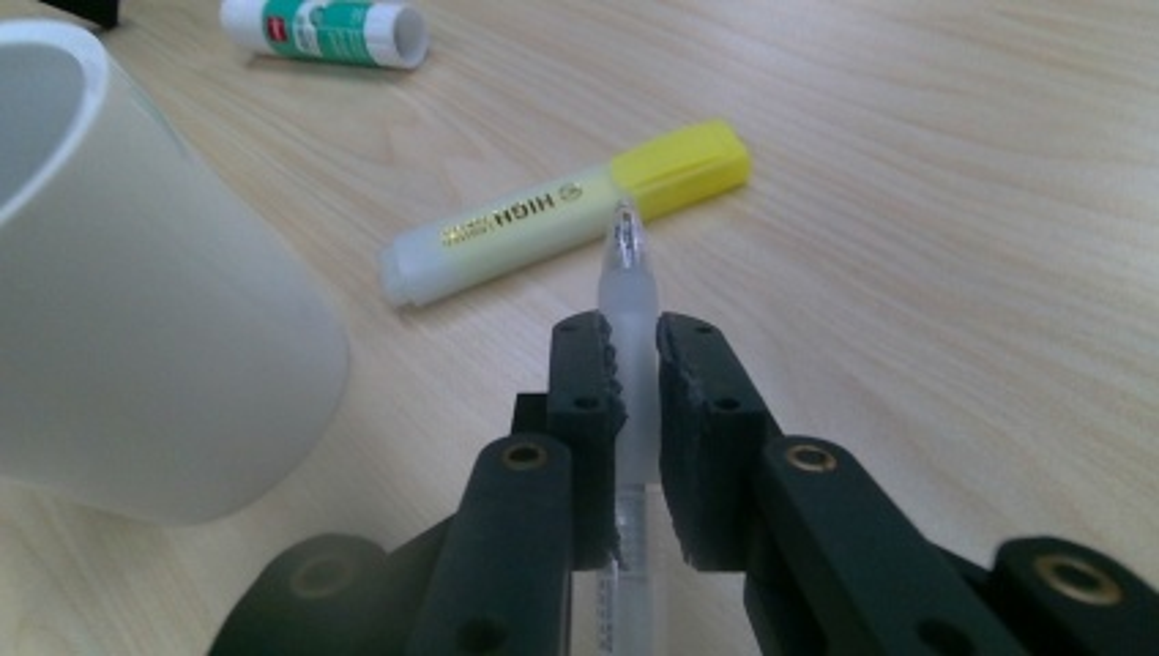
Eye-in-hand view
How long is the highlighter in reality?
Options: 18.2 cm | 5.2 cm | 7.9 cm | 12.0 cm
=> 12.0 cm
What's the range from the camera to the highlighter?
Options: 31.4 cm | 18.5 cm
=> 18.5 cm
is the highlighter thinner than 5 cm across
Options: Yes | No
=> Yes
